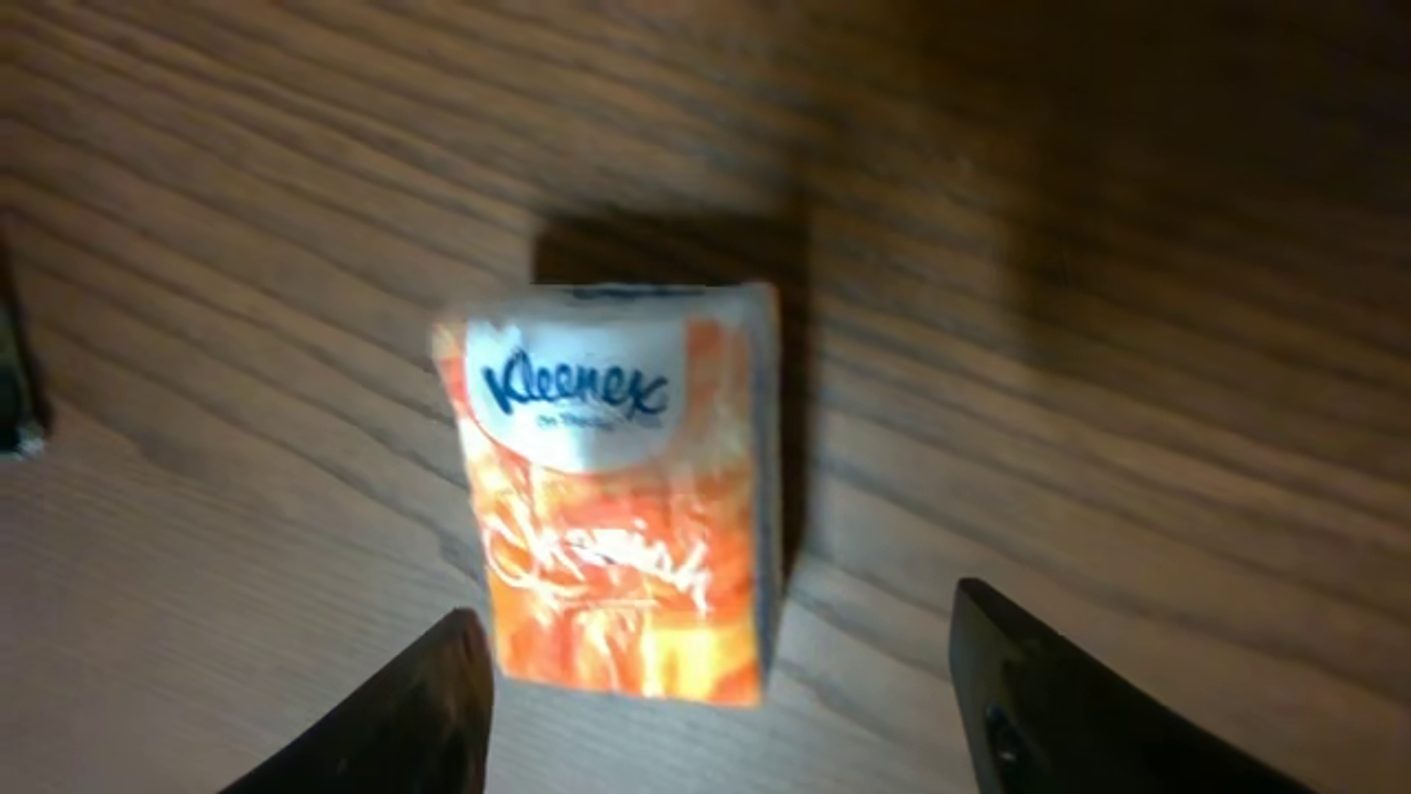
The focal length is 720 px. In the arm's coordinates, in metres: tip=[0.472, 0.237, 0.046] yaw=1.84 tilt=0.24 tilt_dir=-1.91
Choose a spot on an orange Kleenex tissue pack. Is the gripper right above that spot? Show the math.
Orange Kleenex tissue pack: pixel (618, 497)
Spot straight below the gripper: (723, 577)
Gap right in the image ≈ -0.017 m
Gap up in the image ≈ 0.015 m
Image right, in the arm's axes = (cos(yaw), sin(yaw)) = (cos(1.84), sin(1.84)) = (-0.266, 0.964)
Image up, in the arm's axes = (-sin(yaw), cos(yaw)) = (-0.964, -0.266)
Move = gap right × image right + gap up × image up = -0.017 × (-0.266, 0.964) + 0.015 × (-0.964, -0.266) = (-0.010, -0.020) m
Goal = tip + move = (0.472, 0.237) + (-0.010, -0.020) = (0.462, 0.217) m
Distance to move = √((-0.010)² + (-0.020)²) = 0.022 m
Lined up (within 0.02 m)? 0.022 ≥ 0.02, so no
